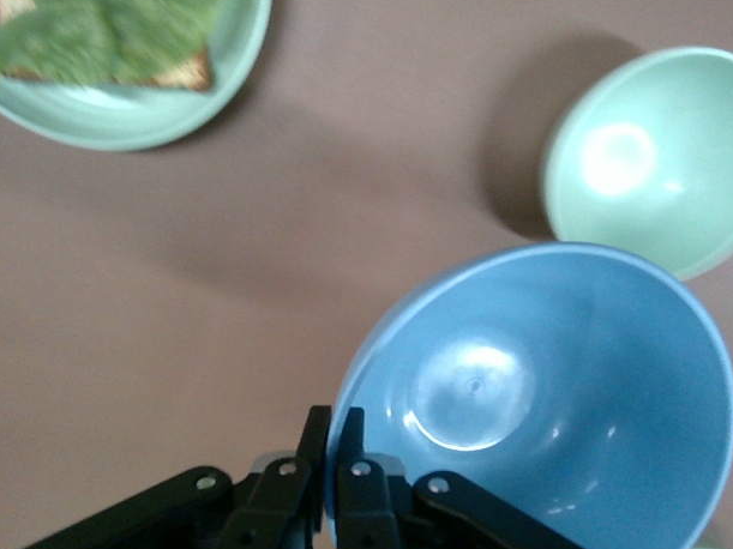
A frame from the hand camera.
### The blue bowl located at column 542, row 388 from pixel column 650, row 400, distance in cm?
That's roughly 3.8 cm.

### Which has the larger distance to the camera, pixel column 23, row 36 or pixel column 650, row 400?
The more distant is pixel column 23, row 36.

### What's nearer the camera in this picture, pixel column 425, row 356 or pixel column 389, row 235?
Pixel column 425, row 356 is closer to the camera.

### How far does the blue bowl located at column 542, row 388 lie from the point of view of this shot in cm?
Roughly 18.7 cm from the viewpoint.

